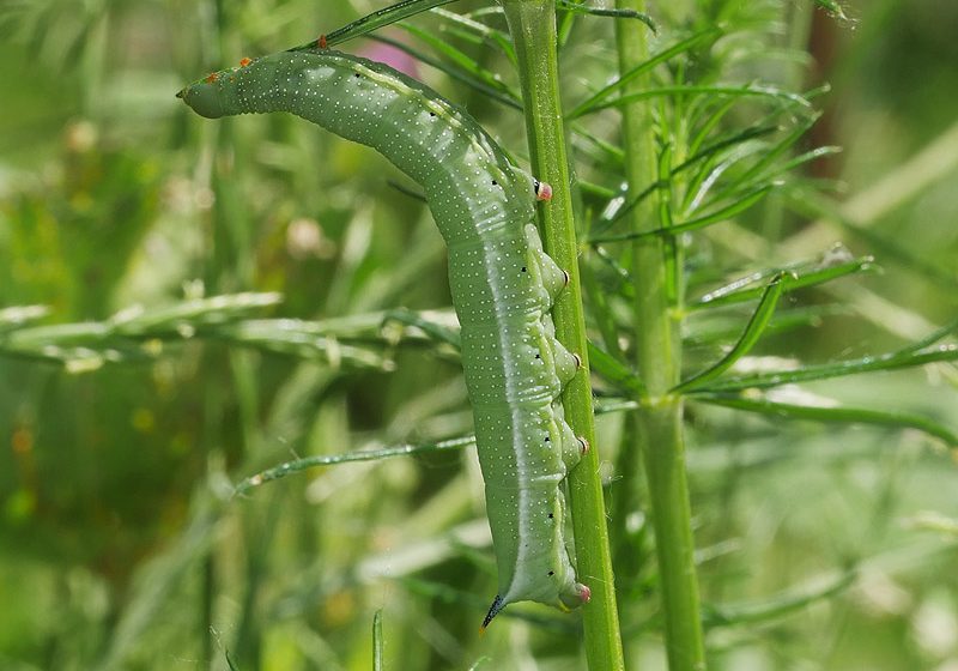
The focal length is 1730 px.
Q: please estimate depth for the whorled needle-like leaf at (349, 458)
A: approximately 10.4 cm
